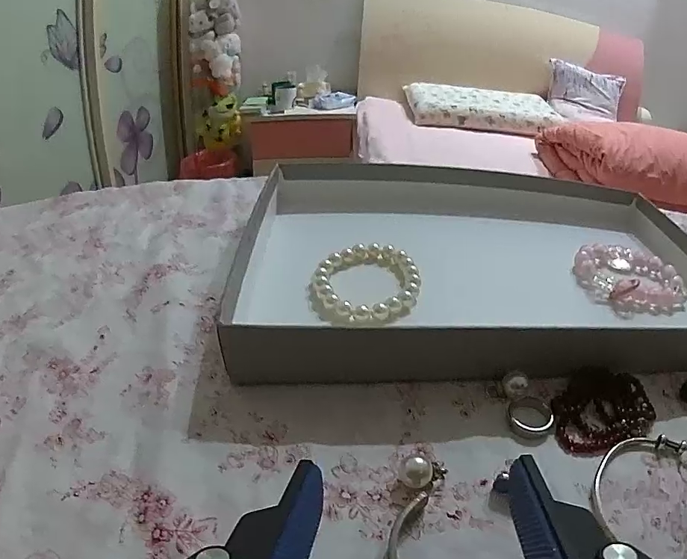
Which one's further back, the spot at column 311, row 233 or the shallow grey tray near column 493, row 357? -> the spot at column 311, row 233
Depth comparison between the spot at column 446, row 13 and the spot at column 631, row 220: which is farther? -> the spot at column 446, row 13
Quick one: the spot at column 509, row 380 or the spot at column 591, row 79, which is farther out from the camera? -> the spot at column 591, row 79
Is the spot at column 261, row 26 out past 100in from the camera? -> no
